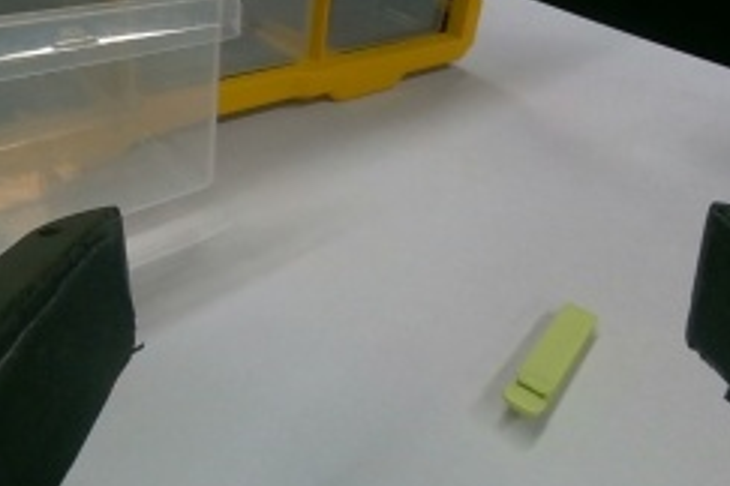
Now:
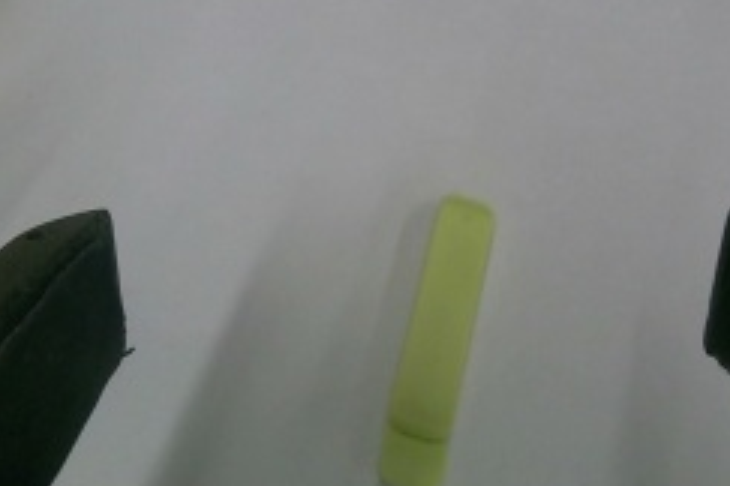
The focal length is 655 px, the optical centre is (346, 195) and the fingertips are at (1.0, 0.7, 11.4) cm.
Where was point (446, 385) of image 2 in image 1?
[555, 370]
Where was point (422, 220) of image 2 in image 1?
[547, 319]
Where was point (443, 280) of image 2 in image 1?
[559, 328]
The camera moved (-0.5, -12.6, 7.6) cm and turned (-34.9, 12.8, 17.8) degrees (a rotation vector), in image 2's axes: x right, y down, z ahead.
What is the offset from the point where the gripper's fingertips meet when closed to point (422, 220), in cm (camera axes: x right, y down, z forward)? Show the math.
In image 1: (547, 319)
Lens distortion: small
Corrected for the turn = (547, 319) rotated by (34.9, -12.8, -17.8) degrees = (368, -141)
Shift in y = -141 - 220 = -361 px
Pixels from centre = -141 - 195 = -336 px
Depth = (focal length × move down - pixels from centre × move ahead) / shift = (655 × (-12.6) - (-336) × 7.6) / (-361) = (-8253 - (-2553.6)) / (-361) = -5699.4 / (-361) = 15.8 cm
Right of the camera = (x - centre x) × depth / focal length = (422 - 346) × 15.8 / 655 = 1.8 cm
Down from the camera = (y - centre y) × depth / focal length = (220 - 195) × 15.8 / 655 = 0.6 cm
From the fingertips = (right, down, depth) - fingertips = (1.8, 0.6, 15.8) - (1.0, 0.7, 11.4) = (0.8, -0.1, 4.4) cm
Between the fingers? no
